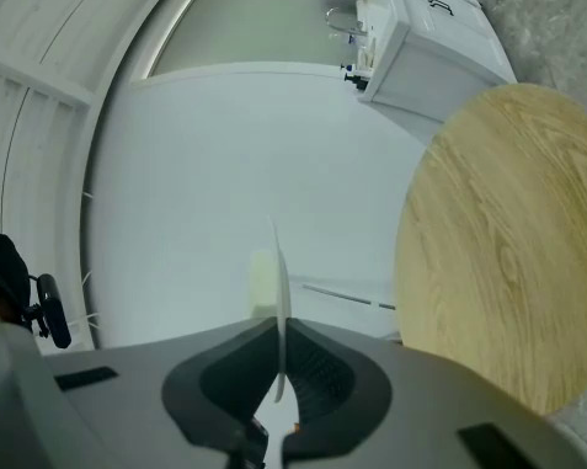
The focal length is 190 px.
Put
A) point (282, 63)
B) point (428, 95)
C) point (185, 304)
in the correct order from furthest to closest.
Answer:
point (185, 304)
point (282, 63)
point (428, 95)

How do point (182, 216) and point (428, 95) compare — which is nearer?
point (428, 95)

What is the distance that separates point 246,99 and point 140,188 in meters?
0.781

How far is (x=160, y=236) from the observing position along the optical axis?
90.4 cm

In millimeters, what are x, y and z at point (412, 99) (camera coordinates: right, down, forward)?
(547, -611, 650)

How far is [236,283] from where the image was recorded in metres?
0.898

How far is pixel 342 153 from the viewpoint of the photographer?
798 mm

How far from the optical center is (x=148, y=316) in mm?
969

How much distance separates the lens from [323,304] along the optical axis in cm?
87.9

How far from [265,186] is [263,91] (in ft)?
1.623

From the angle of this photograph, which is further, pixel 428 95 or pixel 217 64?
pixel 217 64

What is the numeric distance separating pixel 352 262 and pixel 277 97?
34.55 inches

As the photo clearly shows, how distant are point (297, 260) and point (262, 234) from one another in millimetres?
201

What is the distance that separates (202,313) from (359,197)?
101.2cm

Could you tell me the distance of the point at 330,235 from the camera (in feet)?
2.765

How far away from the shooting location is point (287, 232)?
0.854 metres

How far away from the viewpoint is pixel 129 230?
91.8 cm

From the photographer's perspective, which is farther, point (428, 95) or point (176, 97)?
point (176, 97)

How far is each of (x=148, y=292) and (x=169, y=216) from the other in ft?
1.679

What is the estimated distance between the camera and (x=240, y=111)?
80.6 cm

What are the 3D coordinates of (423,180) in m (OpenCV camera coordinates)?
(0.321, -0.131, 0.397)

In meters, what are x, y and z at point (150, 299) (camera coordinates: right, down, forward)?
(-0.875, 0.409, 0.954)

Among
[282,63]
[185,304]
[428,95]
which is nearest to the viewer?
[428,95]
